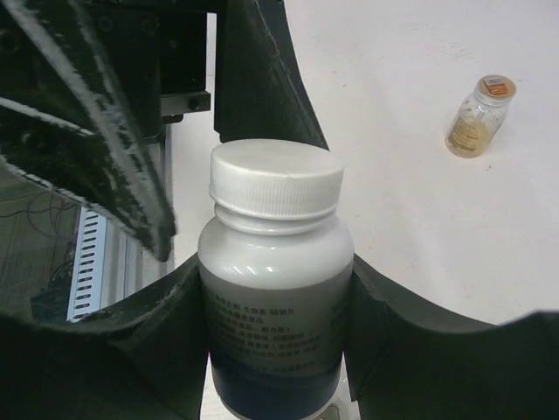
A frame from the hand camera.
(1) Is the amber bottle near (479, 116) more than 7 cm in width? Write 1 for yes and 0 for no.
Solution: 0
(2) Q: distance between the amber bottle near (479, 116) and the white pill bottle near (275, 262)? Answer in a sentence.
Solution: The straight-line distance between the amber bottle near (479, 116) and the white pill bottle near (275, 262) is 40.3 cm.
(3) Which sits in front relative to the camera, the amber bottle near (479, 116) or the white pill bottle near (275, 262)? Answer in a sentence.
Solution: From the camera's viewpoint, the closer of the amber bottle near (479, 116) and the white pill bottle near (275, 262) is the white pill bottle.
